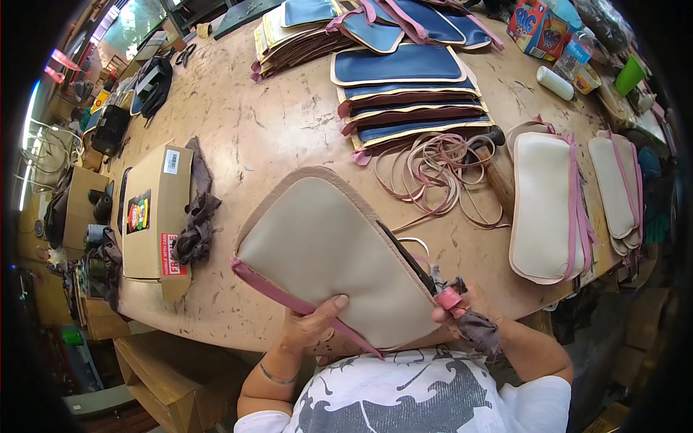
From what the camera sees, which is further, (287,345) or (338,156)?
(338,156)

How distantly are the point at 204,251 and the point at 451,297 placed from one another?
0.355 metres

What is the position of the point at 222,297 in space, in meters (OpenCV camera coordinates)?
(-0.218, 0.133, 0.313)

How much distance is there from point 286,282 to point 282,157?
0.707ft

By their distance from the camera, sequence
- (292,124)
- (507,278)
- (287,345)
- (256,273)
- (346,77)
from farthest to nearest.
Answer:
(292,124) → (346,77) → (507,278) → (287,345) → (256,273)

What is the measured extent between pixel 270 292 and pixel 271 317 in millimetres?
147

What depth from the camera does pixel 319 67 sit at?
1.143ft

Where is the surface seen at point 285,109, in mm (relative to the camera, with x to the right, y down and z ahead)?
(-116, -194, 347)

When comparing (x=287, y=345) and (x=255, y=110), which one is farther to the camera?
(x=255, y=110)

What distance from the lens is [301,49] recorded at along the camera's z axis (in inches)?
13.04

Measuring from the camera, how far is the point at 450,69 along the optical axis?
0.279 m

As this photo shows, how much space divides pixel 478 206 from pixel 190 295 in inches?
20.27

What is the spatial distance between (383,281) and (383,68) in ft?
1.040

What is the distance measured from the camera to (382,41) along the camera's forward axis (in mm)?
299

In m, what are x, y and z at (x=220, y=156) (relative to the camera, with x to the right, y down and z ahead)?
(-0.247, -0.118, 0.354)

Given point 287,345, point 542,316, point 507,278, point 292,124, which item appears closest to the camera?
point 287,345

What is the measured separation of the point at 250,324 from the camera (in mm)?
299

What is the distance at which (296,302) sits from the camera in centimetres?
19.7

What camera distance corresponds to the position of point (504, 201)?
254mm

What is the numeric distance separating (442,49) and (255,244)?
1.429ft

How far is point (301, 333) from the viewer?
201mm

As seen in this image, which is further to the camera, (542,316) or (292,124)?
(542,316)

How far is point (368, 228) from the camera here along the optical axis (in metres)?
0.192
